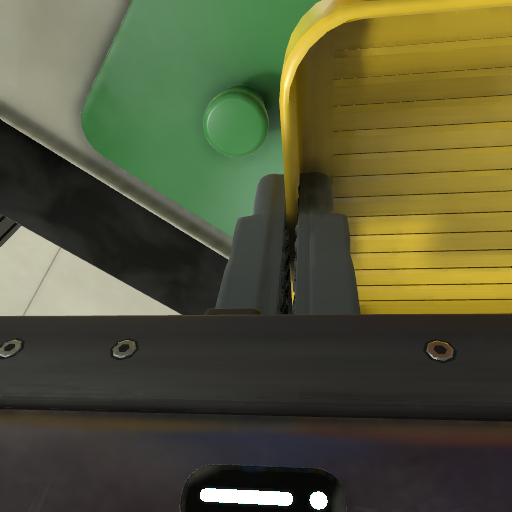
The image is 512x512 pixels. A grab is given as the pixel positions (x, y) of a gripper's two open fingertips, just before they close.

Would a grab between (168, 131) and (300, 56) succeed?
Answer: Yes

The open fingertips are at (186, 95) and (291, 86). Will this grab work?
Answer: Yes

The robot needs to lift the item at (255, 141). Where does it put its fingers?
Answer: [[189, 91], [290, 133]]

